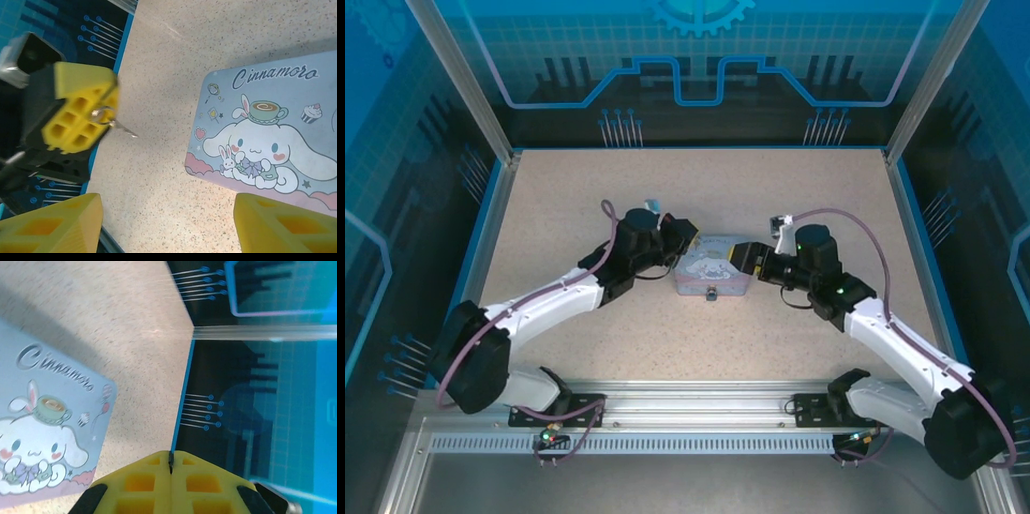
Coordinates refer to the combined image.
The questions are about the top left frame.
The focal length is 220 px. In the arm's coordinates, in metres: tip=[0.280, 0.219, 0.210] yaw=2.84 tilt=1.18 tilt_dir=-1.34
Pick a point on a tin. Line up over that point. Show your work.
Tin: pixel (271, 136)
Going straight down, the gripper lands at: (332, 218)
Gap right in the picture ≈ -0.005 m
Gap up in the picture ≈ 0.063 m
Picture right, in the arm's axes = (cos(yaw), sin(yaw)) = (cos(2.84), sin(2.84)) = (-0.955, 0.297)
Picture up, in the arm's axes = (-sin(yaw), cos(yaw)) = (-0.297, -0.955)
Move = gap right * picture right + gap up * picture up = -0.005 * (-0.955, 0.297) + 0.063 * (-0.297, -0.955) = (-0.014, -0.062) m
Goal = tip + move = (0.280, 0.219) + (-0.014, -0.062) = (0.266, 0.157) m
Length of the move = sqrt((-0.014)^2 + (-0.062)^2) = 0.064 m
Already lined up (within 0.02 m)? 0.064 >= 0.02, so no
